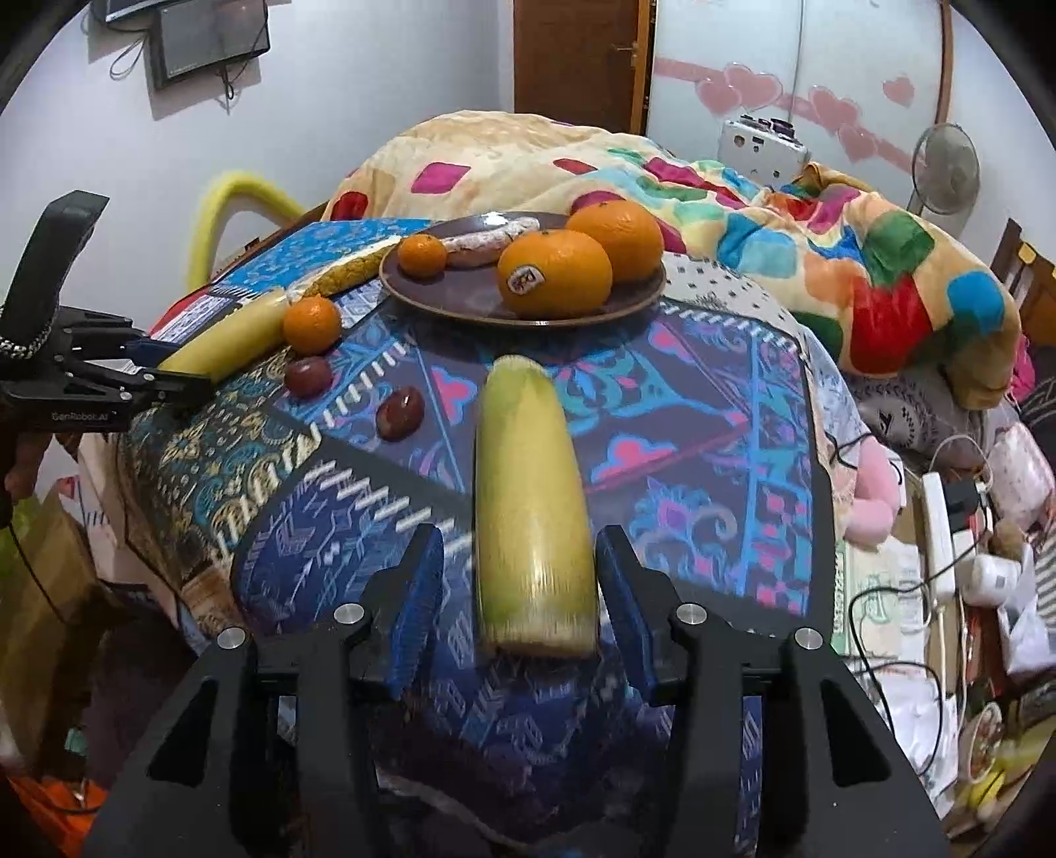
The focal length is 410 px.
Q: Can I get the width of the thick yellowish cut stalk at (x=536, y=588)?
A: 5.8 cm
B: 3.4 cm
A: B
Q: how wide the dark red round fruit at (x=397, y=418) is?
A: 1.3 cm
B: 2.6 cm
A: B
Q: Which is nearer to the camera, would you say: the dark red round fruit at (x=397, y=418) or the plate at (x=463, y=293)?
A: the dark red round fruit
B: the plate
A: A
